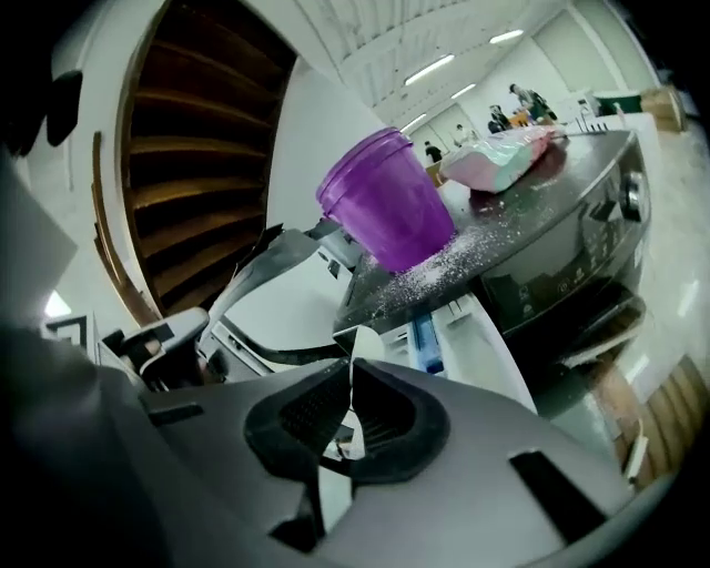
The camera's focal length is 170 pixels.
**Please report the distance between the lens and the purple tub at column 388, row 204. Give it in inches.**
7.5 inches

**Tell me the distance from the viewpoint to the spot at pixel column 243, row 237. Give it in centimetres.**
145.6 centimetres

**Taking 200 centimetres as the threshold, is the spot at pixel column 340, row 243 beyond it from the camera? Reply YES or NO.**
NO

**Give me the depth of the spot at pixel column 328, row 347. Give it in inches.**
18.4 inches

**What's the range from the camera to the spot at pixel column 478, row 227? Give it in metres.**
0.177 metres

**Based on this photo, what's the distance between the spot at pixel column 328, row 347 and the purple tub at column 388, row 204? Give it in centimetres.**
42.0 centimetres

